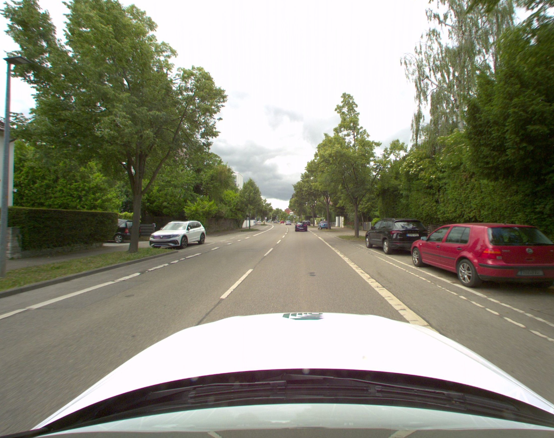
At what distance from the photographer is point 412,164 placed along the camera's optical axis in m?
14.5

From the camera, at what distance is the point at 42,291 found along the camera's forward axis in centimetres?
618

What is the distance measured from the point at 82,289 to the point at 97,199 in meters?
16.9

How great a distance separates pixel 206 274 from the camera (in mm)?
7456

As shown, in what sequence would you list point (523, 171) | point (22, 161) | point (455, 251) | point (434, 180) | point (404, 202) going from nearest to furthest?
1. point (455, 251)
2. point (523, 171)
3. point (434, 180)
4. point (404, 202)
5. point (22, 161)

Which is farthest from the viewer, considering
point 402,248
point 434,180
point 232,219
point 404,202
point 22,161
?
point 232,219

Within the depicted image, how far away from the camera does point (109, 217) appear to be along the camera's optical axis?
47.5 ft

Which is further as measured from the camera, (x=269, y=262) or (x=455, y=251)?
(x=269, y=262)

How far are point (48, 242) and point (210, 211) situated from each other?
1642 centimetres

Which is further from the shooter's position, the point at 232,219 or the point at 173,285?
the point at 232,219

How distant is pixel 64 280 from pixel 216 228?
84.6ft

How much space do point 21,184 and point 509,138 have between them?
94.7 ft

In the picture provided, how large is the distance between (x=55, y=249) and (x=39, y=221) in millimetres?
1432

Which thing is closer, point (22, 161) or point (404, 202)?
point (404, 202)

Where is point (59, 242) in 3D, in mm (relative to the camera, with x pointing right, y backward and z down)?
(-9703, -12103, 1068)

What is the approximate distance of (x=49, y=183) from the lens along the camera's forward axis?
20025 mm

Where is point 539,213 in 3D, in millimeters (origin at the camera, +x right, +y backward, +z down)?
(8316, -6990, -158)

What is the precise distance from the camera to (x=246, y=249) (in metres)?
13.8

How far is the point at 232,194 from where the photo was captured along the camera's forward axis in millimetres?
40789

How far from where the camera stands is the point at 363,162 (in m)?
14.9

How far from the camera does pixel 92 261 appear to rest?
9.70m

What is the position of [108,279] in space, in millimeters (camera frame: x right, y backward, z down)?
(-4671, -7377, 1683)

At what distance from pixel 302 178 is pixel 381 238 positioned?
87.0ft
